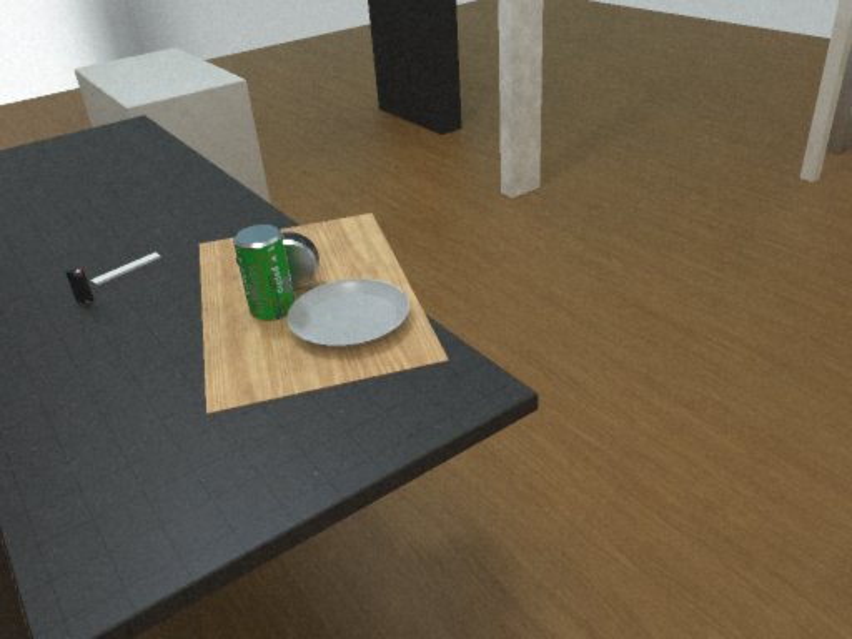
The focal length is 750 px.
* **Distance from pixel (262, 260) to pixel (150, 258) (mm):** 334 mm
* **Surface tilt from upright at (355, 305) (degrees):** 90 deg
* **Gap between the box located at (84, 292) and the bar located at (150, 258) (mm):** 42 mm
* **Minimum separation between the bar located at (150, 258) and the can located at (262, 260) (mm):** 257 mm
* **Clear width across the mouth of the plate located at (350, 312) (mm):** 164 mm
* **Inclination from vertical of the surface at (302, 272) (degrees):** 0 deg
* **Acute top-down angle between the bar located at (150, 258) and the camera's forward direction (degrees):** 46 deg
